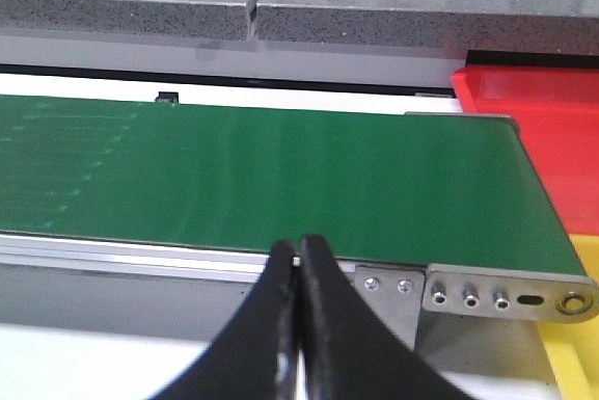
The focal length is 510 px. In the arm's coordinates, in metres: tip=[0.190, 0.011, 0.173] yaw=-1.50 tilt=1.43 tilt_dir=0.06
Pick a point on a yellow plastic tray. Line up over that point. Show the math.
Yellow plastic tray: pixel (597, 349)
Spot straight below the gripper: below the image
Offset right in the image ≈ 0.168 m
Offset up in the image ≈ 0.111 m
Image right, in the arm's axes = (cos(yaw), sin(yaw)) = (cos(-1.50), sin(-1.50)) = (0.071, -0.997)
Image up, in the arm's axes = (-sin(yaw), cos(yaw)) = (0.997, 0.071)
Move = offset right · image right + offset up · image up = 0.168 · (0.071, -0.997) + 0.111 · (0.997, 0.071) = (0.123, -0.160) m
New position = tip + move = (0.190, 0.011) + (0.123, -0.160) = (0.313, -0.149) m
Distance to move = √(0.123² + (-0.160)²) = 0.202 m
Lined up already (within 0.02 m)? 0.202 ≥ 0.02, so no
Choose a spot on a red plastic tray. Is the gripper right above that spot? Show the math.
Red plastic tray: pixel (556, 131)
Spot straight below the gripper: below the image
Offset right in the image ≈ 0.246 m
Offset up in the image ≈ 0.343 m
Image right, in the arm's axes = (cos(yaw), sin(yaw)) = (cos(-1.50), sin(-1.50)) = (0.071, -0.997)
Image up, in the arm's axes = (-sin(yaw), cos(yaw)) = (0.997, 0.071)
Move = offset right · image right + offset up · image up = 0.246 · (0.071, -0.997) + 0.343 · (0.997, 0.071) = (0.359, -0.221) m
New position = tip + move = (0.190, 0.011) + (0.359, -0.221) = (0.549, -0.210) m
Distance to move = √(0.359² + (-0.221)²) = 0.422 m
Lined up (within 0.02 m)? 0.422 ≥ 0.02, so no
